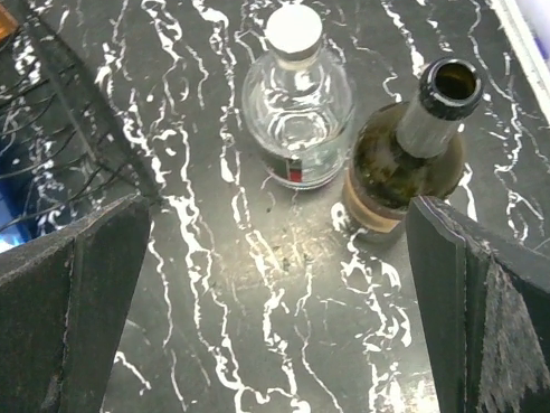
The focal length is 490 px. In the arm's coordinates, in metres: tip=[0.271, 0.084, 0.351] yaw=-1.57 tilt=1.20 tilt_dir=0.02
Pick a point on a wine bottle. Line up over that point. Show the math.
Wine bottle: at (405, 161)
Spot straight below the gripper: (310, 281)
Error right in the image ≈ 0.062 m
Error up in the image ≈ 0.053 m
Image right, in the arm's axes = (cos(yaw), sin(yaw)) = (cos(-1.57), sin(-1.57)) = (0.001, -1.000)
Image up, in the arm's axes = (-sin(yaw), cos(yaw)) = (1.000, 0.001)
Move = error right · image right + error up · image up = 0.062 · (0.001, -1.000) + 0.053 · (1.000, 0.001) = (0.053, -0.062) m
New position = tip + move = (0.271, 0.084) + (0.053, -0.062) = (0.324, 0.022) m
Length of the move = √(0.053² + (-0.062)²) = 0.082 m
Lined up before moving (within 0.02 m)? 0.082 ≥ 0.02, so no
